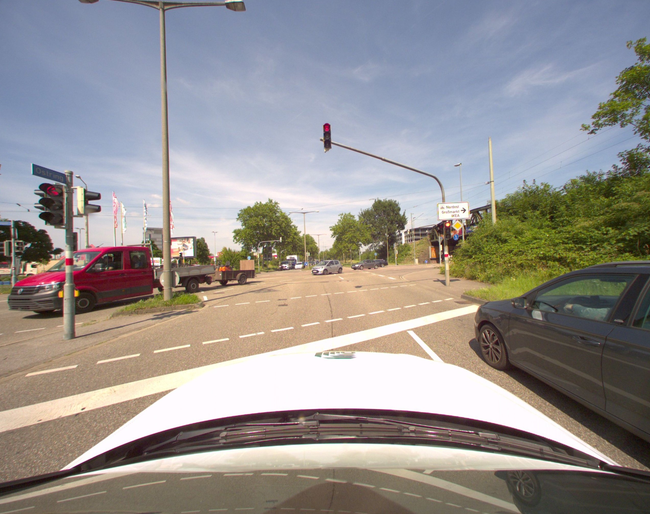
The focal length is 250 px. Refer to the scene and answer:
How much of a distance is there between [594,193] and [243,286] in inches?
853

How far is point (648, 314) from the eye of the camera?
74.4 inches

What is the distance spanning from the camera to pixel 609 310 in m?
1.94

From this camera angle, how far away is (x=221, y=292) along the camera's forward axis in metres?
12.6

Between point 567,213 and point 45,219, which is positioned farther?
point 567,213

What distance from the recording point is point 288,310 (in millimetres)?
7540

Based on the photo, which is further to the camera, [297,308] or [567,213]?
[567,213]

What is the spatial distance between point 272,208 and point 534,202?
39.3 metres

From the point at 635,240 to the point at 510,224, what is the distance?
23.9ft

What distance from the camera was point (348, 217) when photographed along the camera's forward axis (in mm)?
60258

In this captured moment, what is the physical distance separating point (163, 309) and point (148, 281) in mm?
3564

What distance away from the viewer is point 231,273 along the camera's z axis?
15.7m

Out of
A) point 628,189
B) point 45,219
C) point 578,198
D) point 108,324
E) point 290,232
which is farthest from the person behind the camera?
point 290,232

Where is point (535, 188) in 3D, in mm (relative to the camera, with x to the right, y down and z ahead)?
(16122, -5189, 18513)

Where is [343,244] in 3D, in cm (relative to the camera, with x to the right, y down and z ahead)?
(581, -375, 7670)

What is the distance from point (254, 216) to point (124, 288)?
37640mm

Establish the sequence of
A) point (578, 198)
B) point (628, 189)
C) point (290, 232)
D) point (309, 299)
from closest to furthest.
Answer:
point (309, 299)
point (628, 189)
point (578, 198)
point (290, 232)

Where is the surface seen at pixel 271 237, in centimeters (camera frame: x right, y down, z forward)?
(-1063, -386, 4989)

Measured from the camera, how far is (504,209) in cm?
2301

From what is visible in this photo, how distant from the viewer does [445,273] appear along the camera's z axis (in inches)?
732

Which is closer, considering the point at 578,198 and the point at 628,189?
the point at 628,189

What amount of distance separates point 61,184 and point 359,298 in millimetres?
8331

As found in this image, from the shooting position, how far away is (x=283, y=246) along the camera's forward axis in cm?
7514
